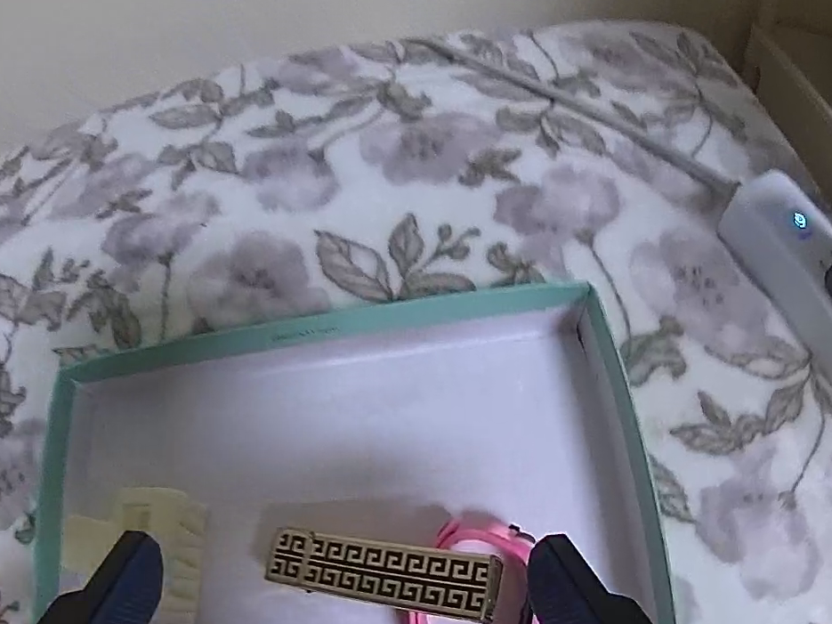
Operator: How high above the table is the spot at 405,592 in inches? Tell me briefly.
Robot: It's 1.2 inches up.
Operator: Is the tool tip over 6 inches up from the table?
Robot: no
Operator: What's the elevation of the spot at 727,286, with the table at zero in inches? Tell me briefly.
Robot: Its height is 0.0 inches.
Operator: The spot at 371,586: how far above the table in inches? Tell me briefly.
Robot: It's 1.1 inches up.
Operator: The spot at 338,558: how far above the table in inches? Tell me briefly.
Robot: Its height is 0.9 inches.
